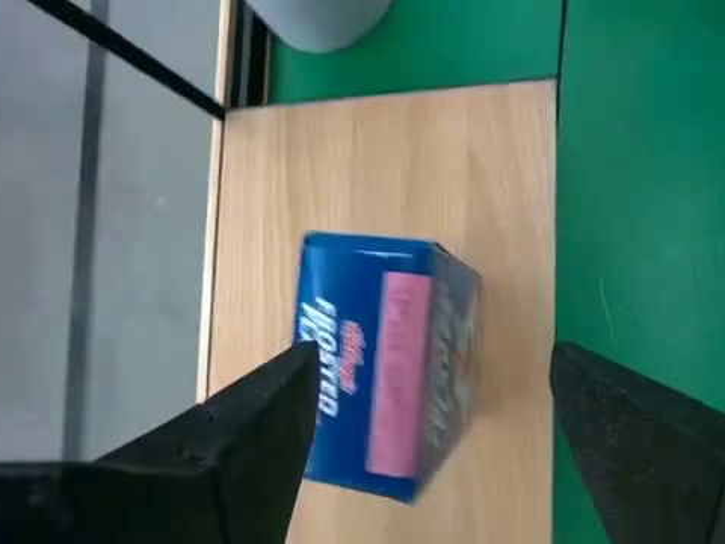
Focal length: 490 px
Is the pointing axis of your fingers within 4 cm of the blue-and-white cereal carton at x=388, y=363? (Y/N) Answer: Y
tcp to the blue-and-white cereal carton along the approach axis, how far
(Unit: centimeters) Tell me briefly. Answer: Looks like 2.1 cm.
